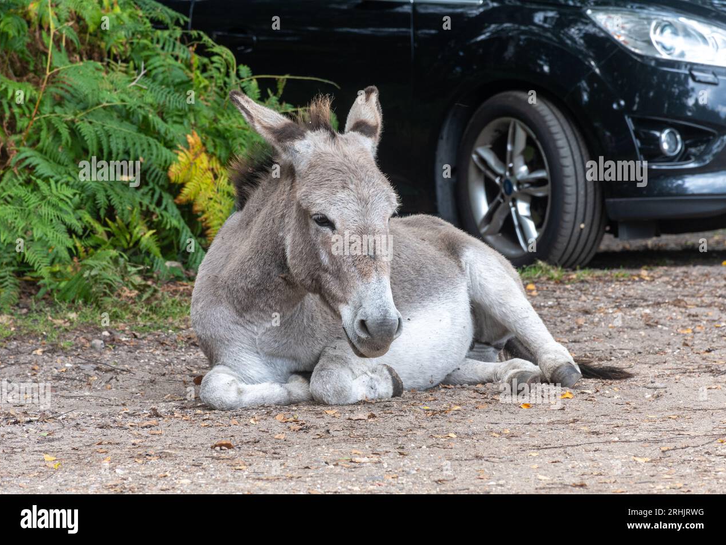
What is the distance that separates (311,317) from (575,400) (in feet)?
4.97

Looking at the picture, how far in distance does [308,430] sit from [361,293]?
2.42 ft

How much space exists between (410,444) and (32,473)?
1.67 metres

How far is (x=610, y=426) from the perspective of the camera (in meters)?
4.92

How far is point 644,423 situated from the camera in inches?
195

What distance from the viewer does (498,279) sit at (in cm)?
640

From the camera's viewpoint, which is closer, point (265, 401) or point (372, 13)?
point (265, 401)

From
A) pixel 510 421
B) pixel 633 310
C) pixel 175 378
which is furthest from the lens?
pixel 633 310

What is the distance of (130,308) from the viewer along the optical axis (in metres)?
7.96

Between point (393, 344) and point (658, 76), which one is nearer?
point (393, 344)

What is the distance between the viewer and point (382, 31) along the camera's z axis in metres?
9.20

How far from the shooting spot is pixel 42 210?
25.8 ft

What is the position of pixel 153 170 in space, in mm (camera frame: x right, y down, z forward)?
(-1777, -867, 8686)

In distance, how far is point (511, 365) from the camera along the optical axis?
625cm

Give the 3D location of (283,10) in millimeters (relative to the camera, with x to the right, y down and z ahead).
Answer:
(-739, -2442, 9562)

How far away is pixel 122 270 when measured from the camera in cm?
831

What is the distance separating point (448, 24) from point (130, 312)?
12.2ft

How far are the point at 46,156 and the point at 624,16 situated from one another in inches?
191

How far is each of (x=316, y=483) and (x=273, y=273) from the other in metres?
1.66

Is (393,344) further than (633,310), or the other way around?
(633,310)

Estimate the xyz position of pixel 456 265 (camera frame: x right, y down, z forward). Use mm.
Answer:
(598, -45, 6520)

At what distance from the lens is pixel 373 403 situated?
5551 millimetres

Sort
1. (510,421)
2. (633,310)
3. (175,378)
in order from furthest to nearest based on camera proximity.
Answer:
(633,310), (175,378), (510,421)
